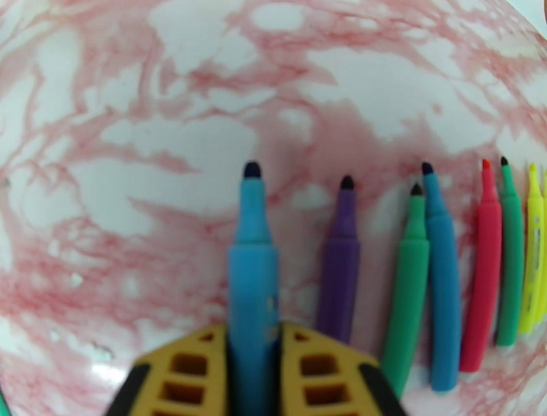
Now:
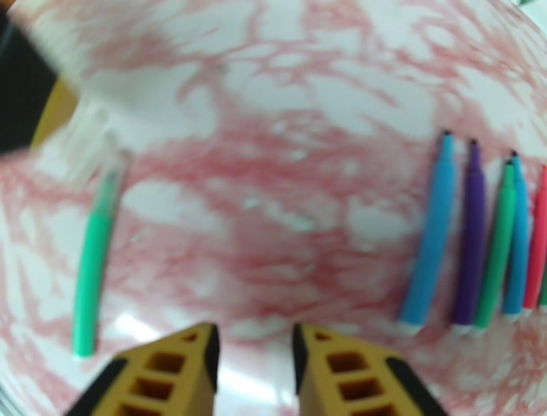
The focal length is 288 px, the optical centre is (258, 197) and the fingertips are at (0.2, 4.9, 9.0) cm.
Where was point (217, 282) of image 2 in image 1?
[63, 404]
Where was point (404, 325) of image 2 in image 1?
out of view
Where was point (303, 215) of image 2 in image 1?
[98, 348]
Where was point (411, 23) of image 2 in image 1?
[227, 15]
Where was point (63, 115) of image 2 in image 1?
out of view
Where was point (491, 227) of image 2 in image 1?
[386, 300]
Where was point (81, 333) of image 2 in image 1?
out of view
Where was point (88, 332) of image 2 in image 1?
out of view
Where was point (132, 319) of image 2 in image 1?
out of view
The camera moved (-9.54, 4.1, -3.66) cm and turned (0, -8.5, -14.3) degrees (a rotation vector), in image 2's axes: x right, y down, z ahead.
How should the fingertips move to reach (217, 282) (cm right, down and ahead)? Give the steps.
Match in image 1: (63, 404)
Lens distortion: too large to triangulate
Depth by eye ≈ 14.5 cm
Right of the camera ≈ -2.2 cm
Down from the camera ≈ 4.5 cm
Offset = (right, down, depth) - fingertips = (-2.2, 4.5, 14.5) - (0.2, 4.9, 9.0) = (-2.4, -0.4, 5.5) cm
Between the fingers? no
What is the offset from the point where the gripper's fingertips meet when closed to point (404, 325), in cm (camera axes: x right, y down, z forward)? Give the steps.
Match in image 1: out of view, so can't triangulate
Depth by eye ≈ 12.8 cm
Right of the camera ≈ 8.0 cm
Down from the camera ≈ 7.0 cm
Offset = (right, down, depth) - fingertips = (8.0, 7.0, 12.8) - (0.2, 4.9, 9.0) = (7.8, 2.1, 3.8) cm
Between the fingers? no
